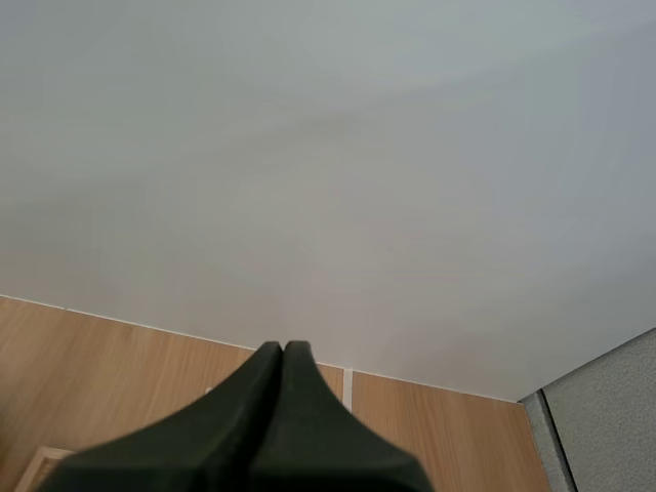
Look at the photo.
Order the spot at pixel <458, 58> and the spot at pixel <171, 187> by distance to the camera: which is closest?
the spot at pixel <458, 58>
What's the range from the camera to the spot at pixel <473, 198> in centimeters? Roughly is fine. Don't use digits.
thirty centimetres
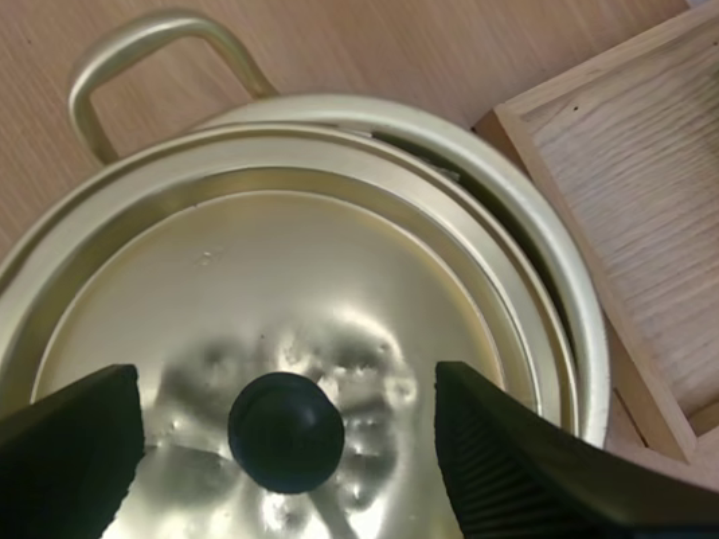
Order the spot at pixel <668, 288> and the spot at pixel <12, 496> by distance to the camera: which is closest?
the spot at pixel <12, 496>
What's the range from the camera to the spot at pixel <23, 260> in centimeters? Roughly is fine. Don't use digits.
fourteen centimetres
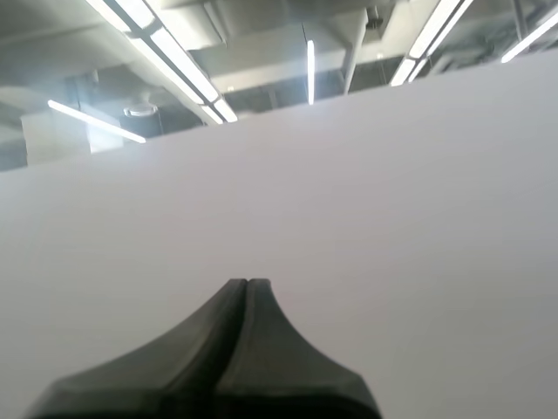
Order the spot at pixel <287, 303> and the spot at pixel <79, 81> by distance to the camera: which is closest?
the spot at pixel <287, 303>
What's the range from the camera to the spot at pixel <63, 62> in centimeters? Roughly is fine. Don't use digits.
two hundred forty-one centimetres
